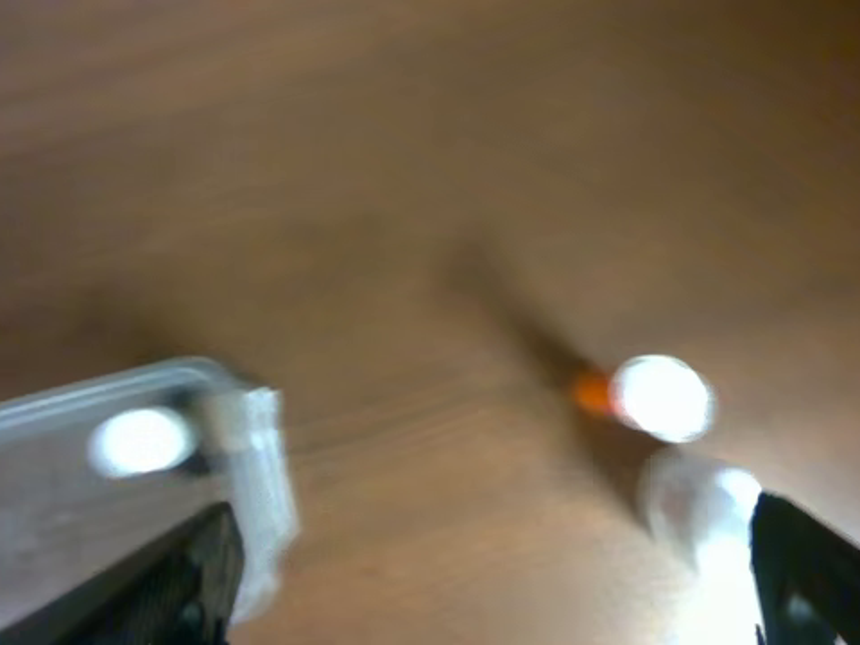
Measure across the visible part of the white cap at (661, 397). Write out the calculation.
True span ~ 3.5 cm
Endpoints: (647, 431), (678, 360)
Span in pixels = sqrt((678 - 647)**2 + (431 - 360)**2) = 77 px
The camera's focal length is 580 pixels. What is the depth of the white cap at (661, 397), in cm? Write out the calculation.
Depth = focal length * true span / span in pixels = 580 * 3.5 / 77 = 26.4 cm
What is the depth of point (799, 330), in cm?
40.6
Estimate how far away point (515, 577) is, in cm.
38.3
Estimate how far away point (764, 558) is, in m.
0.09
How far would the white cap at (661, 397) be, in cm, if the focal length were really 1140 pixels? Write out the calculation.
Depth = focal length * true span / span in pixels = 1140 * 3.5 / 77 = 51.8 cm
